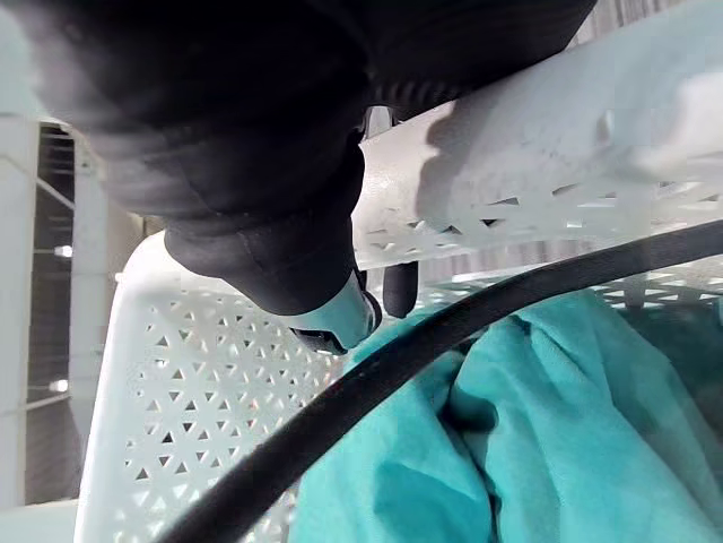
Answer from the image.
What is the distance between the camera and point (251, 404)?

196 mm

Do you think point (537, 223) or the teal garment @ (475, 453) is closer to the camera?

point (537, 223)

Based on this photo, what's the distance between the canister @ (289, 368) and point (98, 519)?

not in this picture

